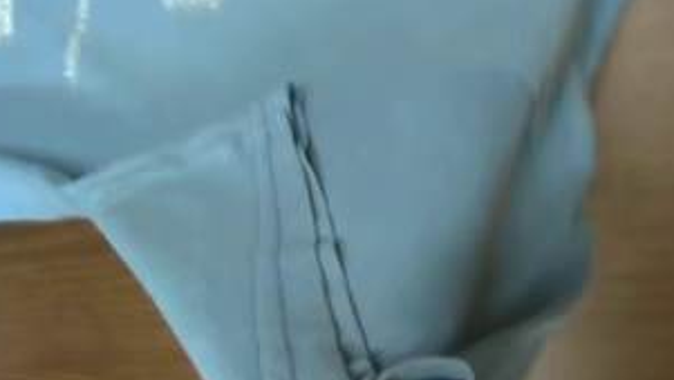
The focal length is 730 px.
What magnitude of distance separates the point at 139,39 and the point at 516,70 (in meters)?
0.20

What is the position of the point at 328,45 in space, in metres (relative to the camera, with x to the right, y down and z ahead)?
(-0.004, -0.070, 0.358)

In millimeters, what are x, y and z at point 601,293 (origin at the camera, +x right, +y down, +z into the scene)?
(124, 49, 334)

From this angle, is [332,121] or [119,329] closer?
[332,121]

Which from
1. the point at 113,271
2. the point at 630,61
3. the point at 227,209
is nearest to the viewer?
the point at 630,61

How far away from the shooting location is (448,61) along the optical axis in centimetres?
33.4

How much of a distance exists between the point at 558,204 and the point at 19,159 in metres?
0.29

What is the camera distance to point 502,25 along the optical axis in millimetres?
328

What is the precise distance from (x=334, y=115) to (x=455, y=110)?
0.06 meters

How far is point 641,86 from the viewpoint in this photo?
318 mm

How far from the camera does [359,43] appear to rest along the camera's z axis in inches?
13.86

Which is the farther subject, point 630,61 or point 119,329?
point 119,329

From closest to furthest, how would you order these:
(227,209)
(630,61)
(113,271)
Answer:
1. (630,61)
2. (227,209)
3. (113,271)

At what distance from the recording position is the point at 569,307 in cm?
33.6

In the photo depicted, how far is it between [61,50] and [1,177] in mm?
78

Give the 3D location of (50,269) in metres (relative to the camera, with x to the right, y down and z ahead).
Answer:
(-0.170, 0.048, 0.435)

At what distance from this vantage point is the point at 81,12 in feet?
1.33

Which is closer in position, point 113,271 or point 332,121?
point 332,121

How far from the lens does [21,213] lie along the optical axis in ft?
1.32

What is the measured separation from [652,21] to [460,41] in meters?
0.08

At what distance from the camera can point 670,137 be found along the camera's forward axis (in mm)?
316

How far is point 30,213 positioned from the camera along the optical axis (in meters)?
0.40

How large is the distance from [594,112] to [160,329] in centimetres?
26.1
